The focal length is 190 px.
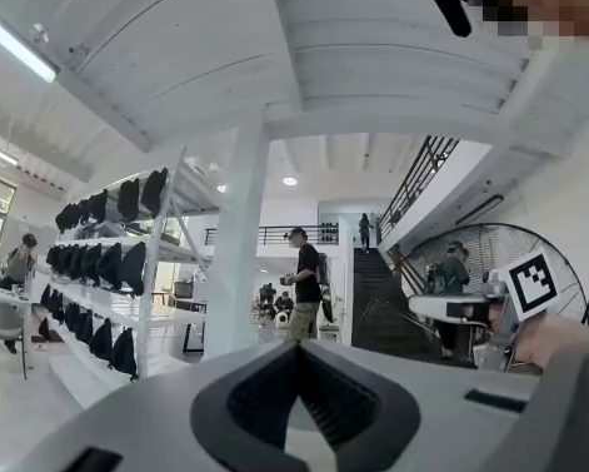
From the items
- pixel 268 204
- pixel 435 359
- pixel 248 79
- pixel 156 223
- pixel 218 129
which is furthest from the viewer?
pixel 268 204

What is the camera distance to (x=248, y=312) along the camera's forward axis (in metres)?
1.222

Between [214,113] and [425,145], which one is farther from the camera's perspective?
[425,145]

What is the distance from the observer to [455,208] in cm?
305.9

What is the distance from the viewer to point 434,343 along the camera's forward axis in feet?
7.737

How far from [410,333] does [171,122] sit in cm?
480.5

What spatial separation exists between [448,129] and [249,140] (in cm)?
175.5

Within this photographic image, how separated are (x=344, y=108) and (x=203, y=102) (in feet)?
4.254

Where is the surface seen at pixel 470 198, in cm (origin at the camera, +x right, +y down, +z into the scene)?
(324.1, -74.2, 265.5)

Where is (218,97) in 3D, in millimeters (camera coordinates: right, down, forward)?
(-700, -1283, 1447)

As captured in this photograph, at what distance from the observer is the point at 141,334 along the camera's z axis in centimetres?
65.2

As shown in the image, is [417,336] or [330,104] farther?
[417,336]

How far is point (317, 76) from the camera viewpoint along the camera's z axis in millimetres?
1268

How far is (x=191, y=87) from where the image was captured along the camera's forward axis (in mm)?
1305

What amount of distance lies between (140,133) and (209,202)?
1535 mm

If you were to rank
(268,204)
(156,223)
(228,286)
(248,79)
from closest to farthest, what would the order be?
(156,223) → (228,286) → (248,79) → (268,204)

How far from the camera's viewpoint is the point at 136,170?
199.3 centimetres

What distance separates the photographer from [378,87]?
1.274m

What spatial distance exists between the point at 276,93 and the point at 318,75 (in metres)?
0.393

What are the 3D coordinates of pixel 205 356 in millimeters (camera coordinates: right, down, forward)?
(-577, 767, 1005)

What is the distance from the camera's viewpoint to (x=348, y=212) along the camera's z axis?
25.088 feet

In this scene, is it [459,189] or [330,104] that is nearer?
[330,104]

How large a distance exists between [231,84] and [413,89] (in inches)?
61.03
